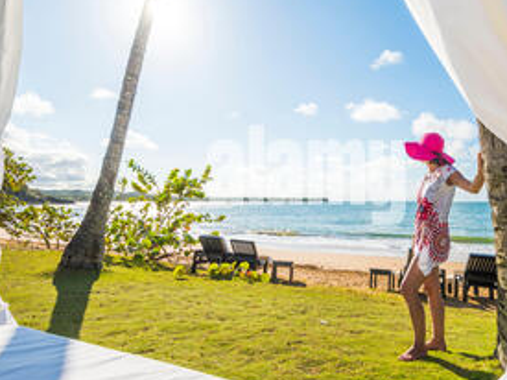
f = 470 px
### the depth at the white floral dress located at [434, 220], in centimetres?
352.0

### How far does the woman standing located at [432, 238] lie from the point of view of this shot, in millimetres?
3462

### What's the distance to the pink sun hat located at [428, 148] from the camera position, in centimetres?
360.9

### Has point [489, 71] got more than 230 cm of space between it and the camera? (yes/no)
No

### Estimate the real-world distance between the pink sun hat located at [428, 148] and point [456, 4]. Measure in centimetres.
193.1

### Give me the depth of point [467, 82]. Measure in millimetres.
1768

